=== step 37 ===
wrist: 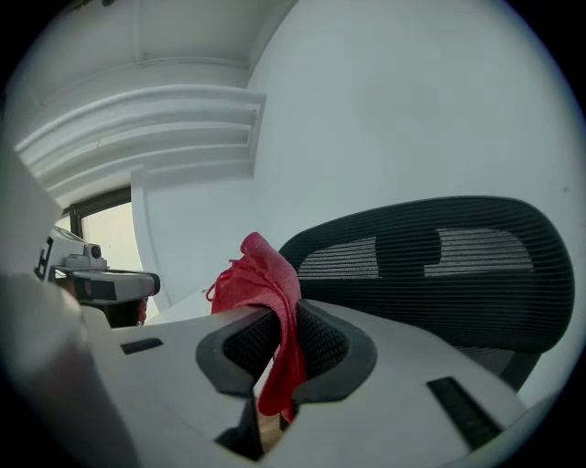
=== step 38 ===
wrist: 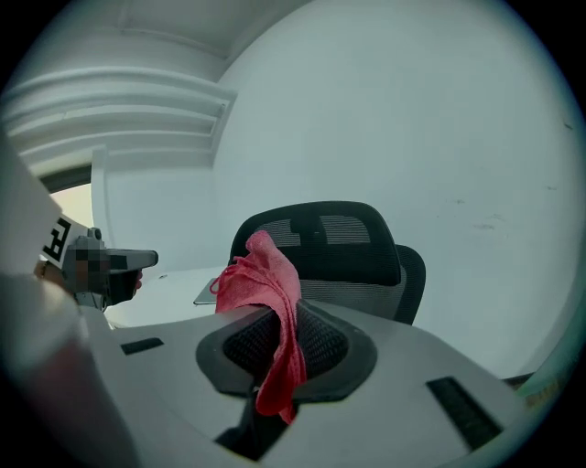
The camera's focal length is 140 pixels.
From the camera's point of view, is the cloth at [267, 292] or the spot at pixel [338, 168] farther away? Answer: the spot at pixel [338, 168]
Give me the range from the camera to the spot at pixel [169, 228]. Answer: 35 inches
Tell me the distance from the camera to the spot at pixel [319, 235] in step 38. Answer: 11 inches
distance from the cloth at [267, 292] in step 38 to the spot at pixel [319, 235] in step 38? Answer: 8 inches
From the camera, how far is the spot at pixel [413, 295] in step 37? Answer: 4 inches
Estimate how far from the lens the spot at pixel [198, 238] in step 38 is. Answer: 43 inches
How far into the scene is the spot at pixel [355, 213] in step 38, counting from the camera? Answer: 9 inches
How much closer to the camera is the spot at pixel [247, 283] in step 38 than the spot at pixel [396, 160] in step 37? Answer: 8 inches
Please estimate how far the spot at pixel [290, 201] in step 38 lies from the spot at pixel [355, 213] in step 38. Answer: 18 inches
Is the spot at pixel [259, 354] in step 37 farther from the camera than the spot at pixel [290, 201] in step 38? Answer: no
